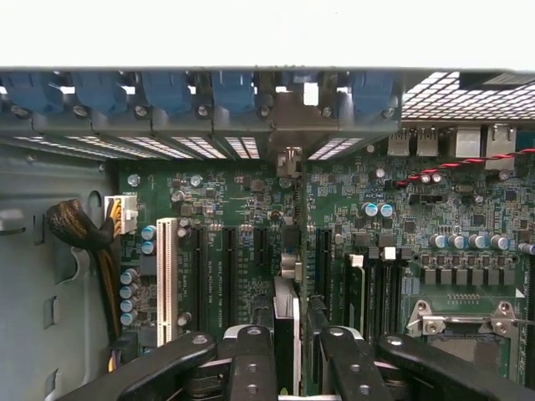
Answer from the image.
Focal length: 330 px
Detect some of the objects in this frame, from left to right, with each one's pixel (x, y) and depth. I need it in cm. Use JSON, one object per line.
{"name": "blue plastic latch", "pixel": [36, 92], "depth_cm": 9.7}
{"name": "black cable bundle", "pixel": [68, 220], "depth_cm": 15.2}
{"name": "blue plastic latch", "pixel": [102, 92], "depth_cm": 9.7}
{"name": "blue capacitor", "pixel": [127, 319], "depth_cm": 21.5}
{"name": "white power connector", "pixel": [129, 213], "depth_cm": 20.1}
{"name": "blue capacitor", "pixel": [148, 247], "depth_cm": 21.2}
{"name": "blue capacitor", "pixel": [148, 233], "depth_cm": 21.2}
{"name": "white expansion slot", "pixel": [167, 237], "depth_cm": 20.7}
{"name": "blue plastic latch", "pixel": [168, 91], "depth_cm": 9.6}
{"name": "black memory slot", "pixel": [199, 234], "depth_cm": 21.1}
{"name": "black memory slot", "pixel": [230, 234], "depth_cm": 21.0}
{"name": "blue plastic latch", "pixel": [233, 92], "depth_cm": 9.6}
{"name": "black memory slot", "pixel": [261, 243], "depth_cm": 21.2}
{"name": "black memory slot", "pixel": [323, 236], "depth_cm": 21.1}
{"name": "blue capacitor", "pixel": [369, 209], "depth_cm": 21.1}
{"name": "blue plastic latch", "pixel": [371, 90], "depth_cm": 9.5}
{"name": "blue capacitor", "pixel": [385, 210], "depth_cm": 21.2}
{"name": "green motherboard", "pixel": [436, 259], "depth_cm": 21.8}

